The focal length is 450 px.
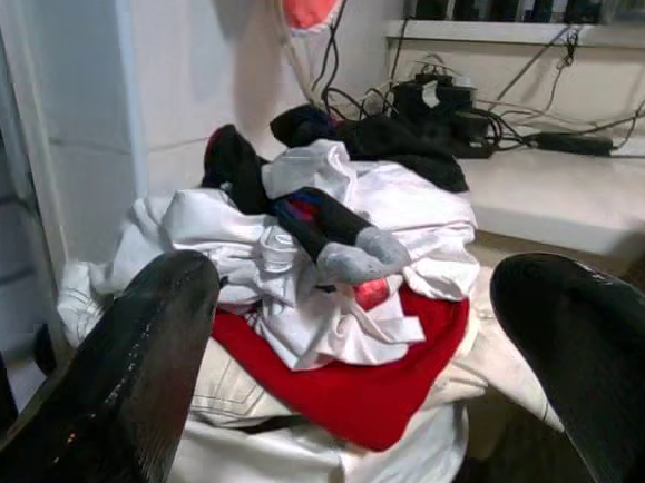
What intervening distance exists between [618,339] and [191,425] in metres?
0.249

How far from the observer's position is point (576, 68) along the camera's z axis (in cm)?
84.7

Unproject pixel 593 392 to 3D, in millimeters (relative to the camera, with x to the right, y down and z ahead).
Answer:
(44, 24, 73)

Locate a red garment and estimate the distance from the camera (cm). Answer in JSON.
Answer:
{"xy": [350, 393], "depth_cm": 26.6}

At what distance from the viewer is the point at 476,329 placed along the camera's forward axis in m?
0.339

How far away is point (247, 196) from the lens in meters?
0.315

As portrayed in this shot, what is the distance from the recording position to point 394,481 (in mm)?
311

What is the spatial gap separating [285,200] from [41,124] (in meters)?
0.331

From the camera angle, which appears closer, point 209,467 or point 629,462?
point 629,462

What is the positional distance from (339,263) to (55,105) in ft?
1.250

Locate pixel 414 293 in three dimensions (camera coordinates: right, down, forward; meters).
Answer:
(0.063, 0.035, 0.310)

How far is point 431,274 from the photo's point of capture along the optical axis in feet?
1.029

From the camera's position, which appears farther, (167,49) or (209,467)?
(167,49)

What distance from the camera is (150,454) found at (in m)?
0.068

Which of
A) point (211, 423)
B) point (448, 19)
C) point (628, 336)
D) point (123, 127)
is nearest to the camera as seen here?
point (628, 336)

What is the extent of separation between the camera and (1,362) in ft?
2.013

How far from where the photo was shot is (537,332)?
3.45 inches

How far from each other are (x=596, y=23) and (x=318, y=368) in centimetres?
88.1
